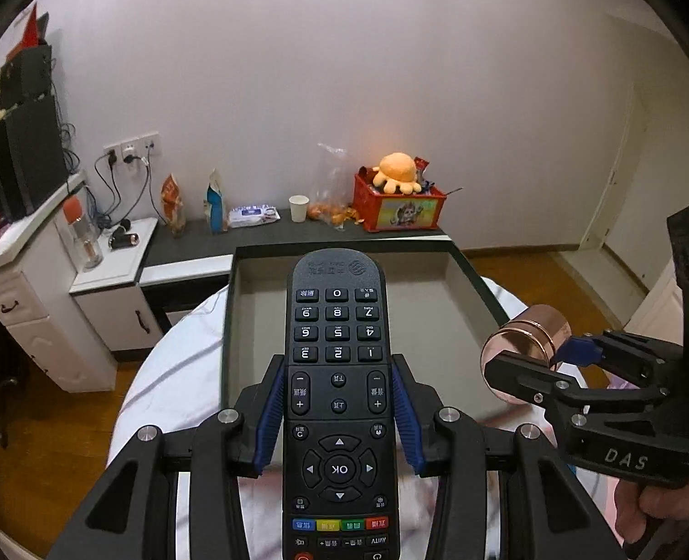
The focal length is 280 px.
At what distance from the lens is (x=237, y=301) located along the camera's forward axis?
0.266 meters

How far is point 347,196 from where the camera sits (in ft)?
3.781

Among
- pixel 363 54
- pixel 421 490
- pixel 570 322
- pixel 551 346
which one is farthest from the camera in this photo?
pixel 570 322

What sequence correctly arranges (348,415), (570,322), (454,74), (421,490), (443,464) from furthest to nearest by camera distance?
(570,322) → (454,74) → (421,490) → (348,415) → (443,464)

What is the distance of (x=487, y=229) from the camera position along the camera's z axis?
1.624m

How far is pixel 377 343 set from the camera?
0.381 feet

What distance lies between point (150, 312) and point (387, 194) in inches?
37.10

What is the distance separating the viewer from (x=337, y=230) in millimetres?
1043

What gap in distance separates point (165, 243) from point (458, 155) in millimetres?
1349

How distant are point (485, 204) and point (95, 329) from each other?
2020 mm

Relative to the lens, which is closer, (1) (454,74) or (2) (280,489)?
(2) (280,489)

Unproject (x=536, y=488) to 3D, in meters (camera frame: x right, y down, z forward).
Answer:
(0.049, 0.051, 0.043)

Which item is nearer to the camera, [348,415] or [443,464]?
[443,464]

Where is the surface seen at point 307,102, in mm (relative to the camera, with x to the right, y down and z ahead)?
(-129, -650, 876)

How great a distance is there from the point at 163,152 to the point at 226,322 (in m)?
0.961

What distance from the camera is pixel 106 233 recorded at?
0.822 metres

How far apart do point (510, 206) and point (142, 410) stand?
1949 mm

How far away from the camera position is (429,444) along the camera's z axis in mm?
70

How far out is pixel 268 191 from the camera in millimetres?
1062

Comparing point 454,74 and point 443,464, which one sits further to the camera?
point 454,74

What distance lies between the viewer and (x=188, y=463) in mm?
59

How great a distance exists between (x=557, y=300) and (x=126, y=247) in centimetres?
244.4

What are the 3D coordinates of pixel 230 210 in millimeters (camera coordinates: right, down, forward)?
(-457, -281, 1041)
